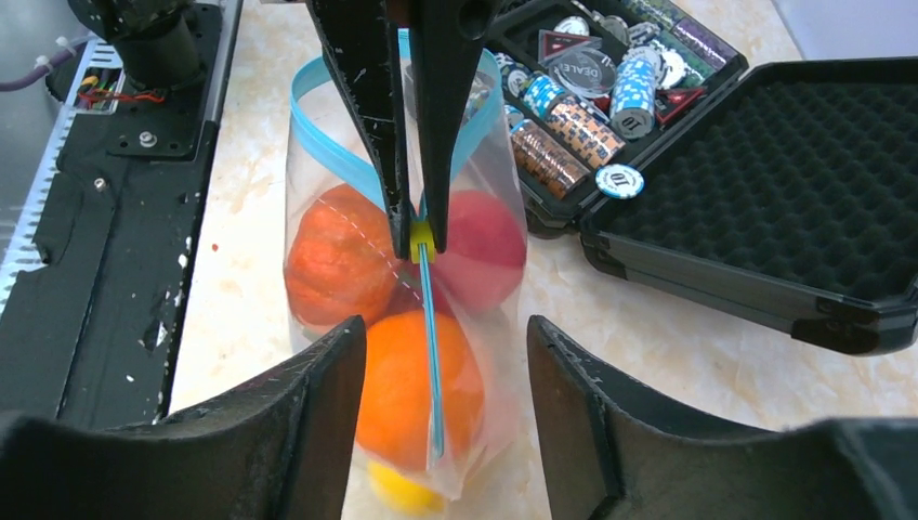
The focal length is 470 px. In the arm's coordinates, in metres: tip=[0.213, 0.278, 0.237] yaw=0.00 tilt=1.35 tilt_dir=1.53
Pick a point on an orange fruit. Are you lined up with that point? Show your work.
Orange fruit: pixel (393, 419)
Spot straight below the gripper: (436, 350)
Gap right in the picture ≈ -0.012 m
Gap up in the picture ≈ -0.020 m
Picture right, in the arm's axes = (cos(yaw), sin(yaw)) = (cos(0.00), sin(0.00)) = (1.000, 0.000)
Picture up, in the arm's axes = (-sin(yaw), cos(yaw)) = (0.000, 1.000)
Move = gap right × picture right + gap up × picture up = -0.012 × (1.000, 0.000) + (-0.020) × (0.000, 1.000) = (-0.012, -0.020) m
New position = tip + move = (0.213, 0.278) + (-0.012, -0.020) = (0.201, 0.258) m
Length of the move = √((-0.012)² + (-0.020)²) = 0.023 m
Lined up (within 0.02 m)? 0.023 ≥ 0.02, so no
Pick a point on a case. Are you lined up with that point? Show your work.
Case: pixel (766, 230)
Spot straight below the gripper: (436, 350)
Gap right in the picture ≈ 0.250 m
Gap up in the picture ≈ 0.125 m
Picture right, in the arm's axes = (cos(yaw), sin(yaw)) = (cos(0.00), sin(0.00)) = (1.000, 0.000)
Picture up, in the arm's axes = (-sin(yaw), cos(yaw)) = (0.000, 1.000)
Move = gap right × picture right + gap up × picture up = 0.250 × (1.000, 0.000) + 0.125 × (0.000, 1.000) = (0.250, 0.125) m
New position = tip + move = (0.213, 0.278) + (0.250, 0.125) = (0.463, 0.403) m
Length of the move = √(0.250² + 0.125²) = 0.280 m
Lined up (within 0.02 m)? 0.280 ≥ 0.02, so no
